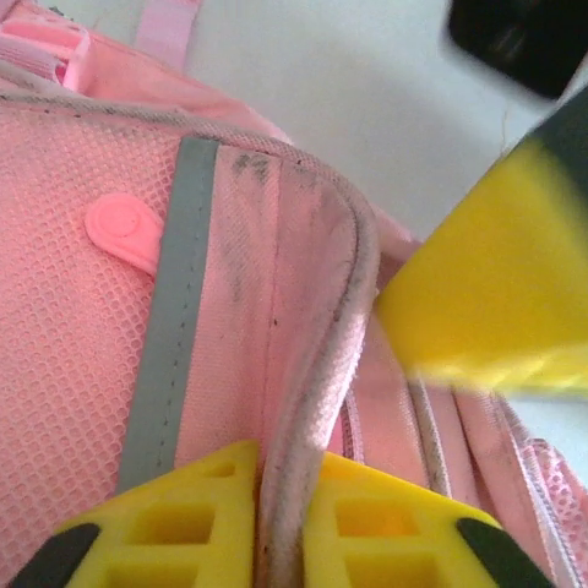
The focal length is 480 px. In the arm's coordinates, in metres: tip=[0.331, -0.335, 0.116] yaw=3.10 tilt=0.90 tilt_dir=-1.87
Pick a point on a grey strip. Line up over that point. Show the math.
Grey strip: at (170, 317)
Going straight down, the gripper lands at: (278, 472)
Offset right in the image ≈ -0.023 m
Offset up in the image ≈ 0.030 m
Image right, in the arm's axes = (cos(yaw), sin(yaw)) = (cos(3.10), sin(3.10)) = (-0.999, 0.042)
Image up, in the arm's axes = (-sin(yaw), cos(yaw)) = (-0.042, -0.999)
Move = offset right · image right + offset up · image up = -0.023 · (-0.999, 0.042) + 0.030 · (-0.042, -0.999) = (0.022, -0.031) m
Target = tip + move = (0.331, -0.335) + (0.022, -0.031) = (0.353, -0.366) m
Distance to move = √(0.022² + (-0.031)²) = 0.038 m
Lined up before moving (within 0.02 m)? 0.038 ≥ 0.02, so no
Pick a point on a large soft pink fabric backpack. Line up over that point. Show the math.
Large soft pink fabric backpack: at (25, 343)
Going straight down, the gripper lands at: (278, 472)
Offset right in the image ≈ -0.050 m
Offset up in the image ≈ 0.023 m
Image right, in the arm's axes = (cos(yaw), sin(yaw)) = (cos(3.10), sin(3.10)) = (-0.999, 0.042)
Image up, in the arm's axes = (-sin(yaw), cos(yaw)) = (-0.042, -0.999)
Move = offset right · image right + offset up · image up = -0.050 · (-0.999, 0.042) + 0.023 · (-0.042, -0.999) = (0.049, -0.025) m
Target = tip + move = (0.331, -0.335) + (0.049, -0.025) = (0.380, -0.360) m
Distance to move = √(0.049² + (-0.025)²) = 0.055 m
Lined up before moving (within 0.02 m)? 0.055 ≥ 0.02, so no
